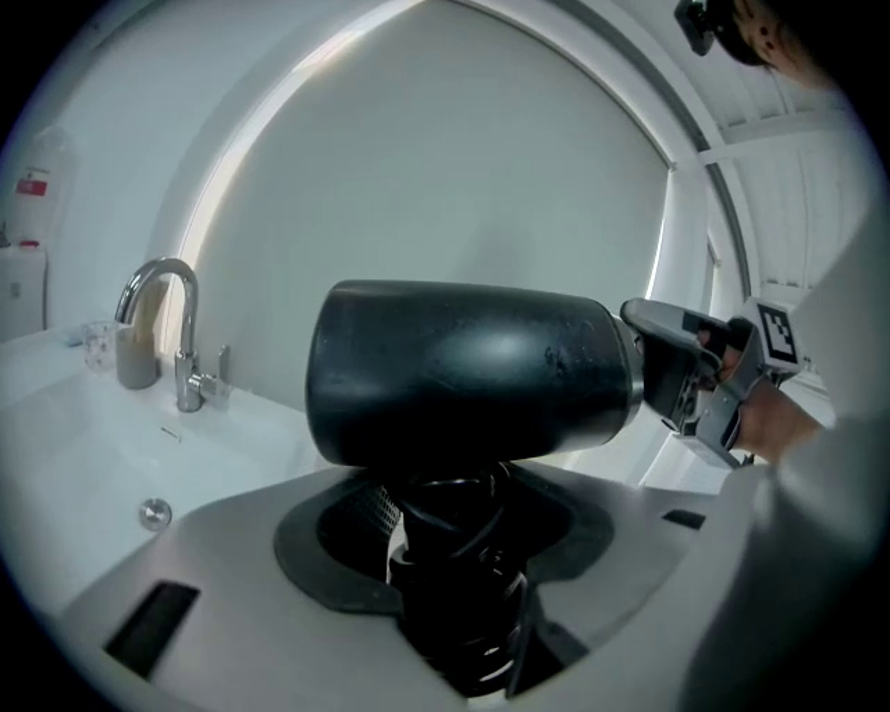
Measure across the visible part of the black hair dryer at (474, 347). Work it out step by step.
True span ≈ 7.4 cm
Edges: (474, 285), (474, 462)
Span in pixels = 462 − 285 = 177 px
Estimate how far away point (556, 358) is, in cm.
7.5
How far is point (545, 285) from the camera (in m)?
0.61
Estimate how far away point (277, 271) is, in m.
0.42
